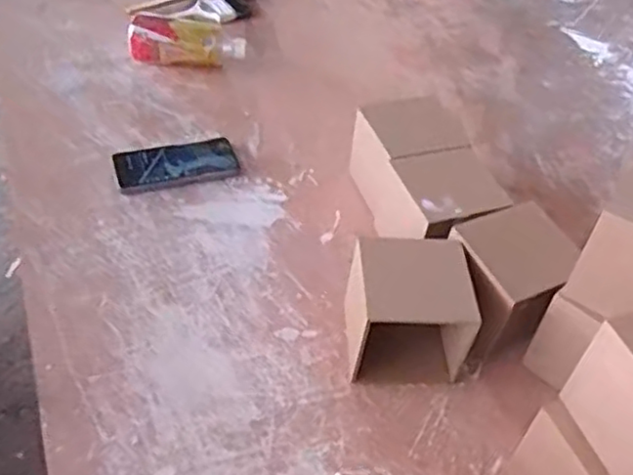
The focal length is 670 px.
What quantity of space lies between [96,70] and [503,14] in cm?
75.0

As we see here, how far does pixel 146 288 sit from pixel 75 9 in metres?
0.77

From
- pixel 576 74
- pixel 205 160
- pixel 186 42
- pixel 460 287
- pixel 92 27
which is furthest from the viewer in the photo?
pixel 92 27

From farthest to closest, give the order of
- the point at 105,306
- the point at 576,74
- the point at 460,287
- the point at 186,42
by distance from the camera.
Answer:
the point at 576,74, the point at 186,42, the point at 105,306, the point at 460,287

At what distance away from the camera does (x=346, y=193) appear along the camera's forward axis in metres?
0.91

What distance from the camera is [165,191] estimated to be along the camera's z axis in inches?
34.94

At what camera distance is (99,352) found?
2.308 feet

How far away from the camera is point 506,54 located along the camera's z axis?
46.66 inches

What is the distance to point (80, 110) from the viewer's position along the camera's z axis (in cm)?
96.5

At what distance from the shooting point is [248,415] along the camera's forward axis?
0.67 m

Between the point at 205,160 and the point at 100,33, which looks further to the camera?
the point at 100,33

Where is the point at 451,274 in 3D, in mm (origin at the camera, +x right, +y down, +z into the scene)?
(135, 37, 669)

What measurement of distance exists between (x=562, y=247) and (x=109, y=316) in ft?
1.65

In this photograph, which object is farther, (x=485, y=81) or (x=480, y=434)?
(x=485, y=81)

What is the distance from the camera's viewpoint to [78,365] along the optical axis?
69.4cm

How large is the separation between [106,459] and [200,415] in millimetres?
94

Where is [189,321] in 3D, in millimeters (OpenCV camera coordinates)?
(-141, 93, 747)

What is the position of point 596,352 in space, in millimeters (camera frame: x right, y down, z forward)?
(218, 89, 521)

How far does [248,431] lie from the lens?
2.152 ft

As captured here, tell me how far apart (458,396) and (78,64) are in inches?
33.20

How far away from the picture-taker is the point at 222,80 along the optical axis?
3.502ft

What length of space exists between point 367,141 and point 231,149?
202 millimetres

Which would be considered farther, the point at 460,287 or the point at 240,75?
the point at 240,75
